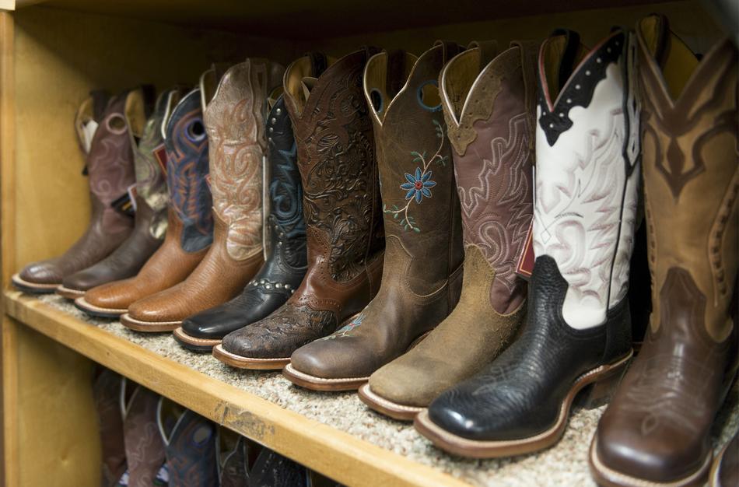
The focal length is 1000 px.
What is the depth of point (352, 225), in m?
1.099
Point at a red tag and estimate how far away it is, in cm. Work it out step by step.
Position in the image: (527, 256)
Opposite edges: (523, 278), (532, 220)
Span in pixels = √((532 - 523)² + (278 - 220)²) = 59 px
Actual span ≈ 5.4 cm
Distance from the camera = focal length × actual span / span in pixels = 1000 × 5.4 / 59 = 91.5 cm
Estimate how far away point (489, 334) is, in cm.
95.6
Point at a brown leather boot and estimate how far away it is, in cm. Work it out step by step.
Position in the image: (484, 225)
Opposite edges: (412, 418), (515, 44)
Span in pixels = √((515 - 412)² + (418 - 44)²) = 388 px
Actual span ≈ 36.5 cm
Distance from the camera = focal length × actual span / span in pixels = 1000 × 36.5 / 388 = 94.1 cm
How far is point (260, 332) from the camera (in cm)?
105.2
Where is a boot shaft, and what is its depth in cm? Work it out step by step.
Position in the image: (586, 169)
Opposite edges: (575, 34), (589, 326)
Span in pixels = √((589 - 575)² + (326 - 34)²) = 292 px
Actual span ≈ 25.5 cm
Distance from the camera = focal length × actual span / span in pixels = 1000 × 25.5 / 292 = 87.3 cm
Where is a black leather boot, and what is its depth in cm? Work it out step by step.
Position in the image: (277, 248)
Opposite edges: (209, 351), (281, 99)
Span in pixels = √((281 - 209)² + (351 - 99)²) = 262 px
Actual span ≈ 30.0 cm
Distance from the camera = focal length × actual span / span in pixels = 1000 × 30.0 / 262 = 114.5 cm
